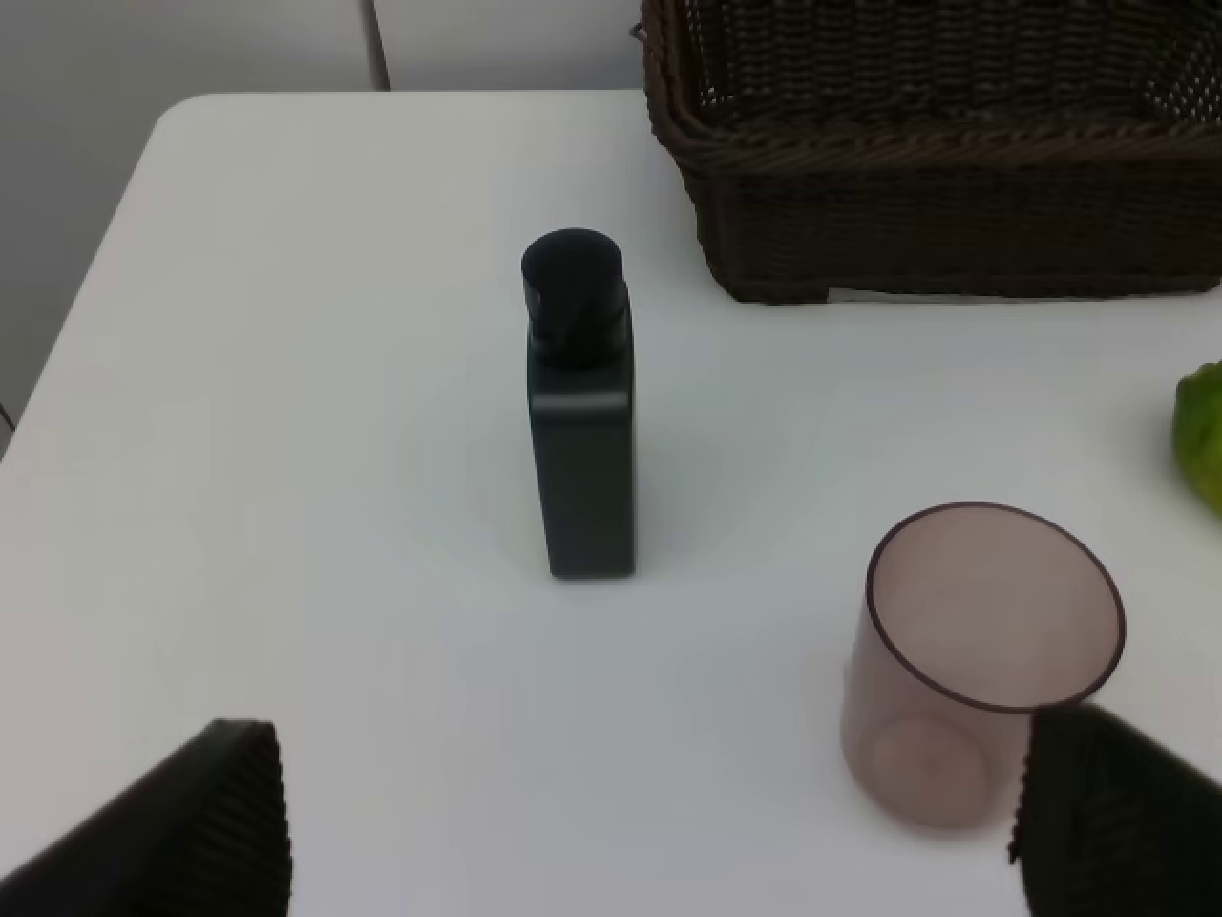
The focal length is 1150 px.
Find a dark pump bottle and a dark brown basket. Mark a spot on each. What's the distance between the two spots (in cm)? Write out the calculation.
Dark pump bottle: at (579, 344), depth: about 34.9 cm
Dark brown basket: at (986, 148), depth: about 44.3 cm
Gap across the image: about 17.3 cm
Depth gap = 44.3 - 34.9 = 9.4 cm
Distance = sqrt(gap across the image^2 + depth gap^2) = sqrt(17.3^2 + 9.4^2) = 19.7 cm
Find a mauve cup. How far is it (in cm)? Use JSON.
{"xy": [995, 616], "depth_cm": 35.1}
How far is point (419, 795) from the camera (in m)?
0.384
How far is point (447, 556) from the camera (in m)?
0.446
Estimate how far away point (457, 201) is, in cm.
58.6
